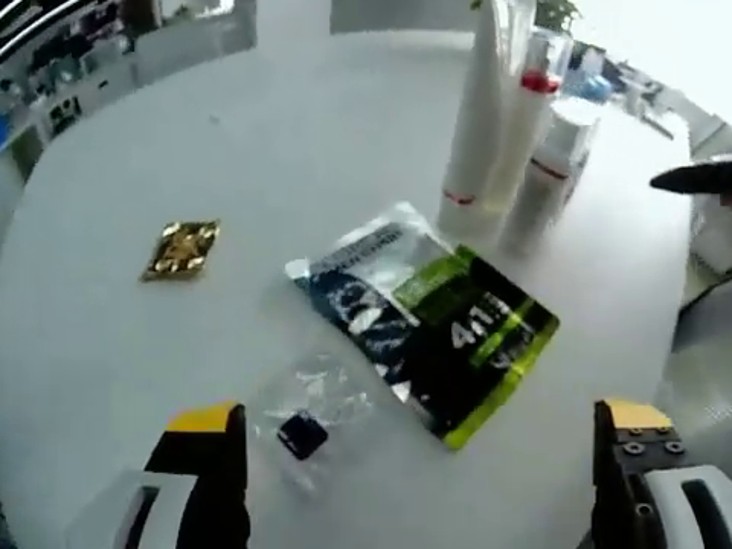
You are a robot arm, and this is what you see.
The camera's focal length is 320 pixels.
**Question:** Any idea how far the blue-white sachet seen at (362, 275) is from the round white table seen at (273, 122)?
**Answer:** 28.8 centimetres

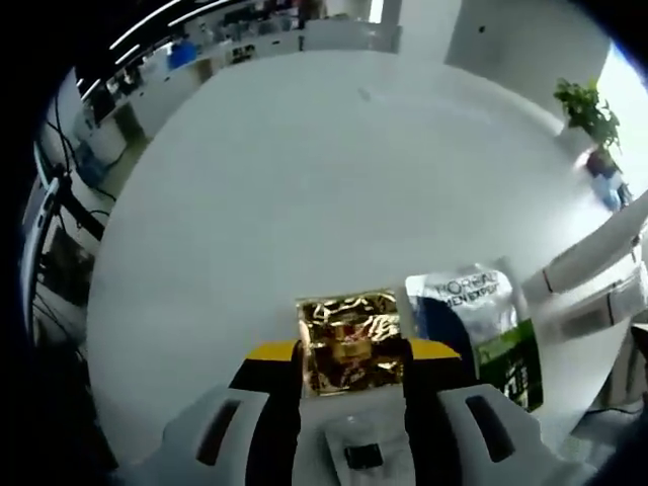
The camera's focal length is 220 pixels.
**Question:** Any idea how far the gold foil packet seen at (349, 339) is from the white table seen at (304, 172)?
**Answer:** 15.9 centimetres

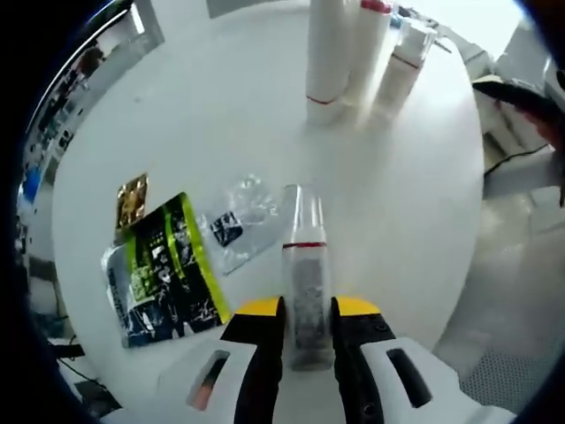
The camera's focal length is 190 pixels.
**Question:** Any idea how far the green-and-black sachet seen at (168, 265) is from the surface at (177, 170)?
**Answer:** 9.3 centimetres

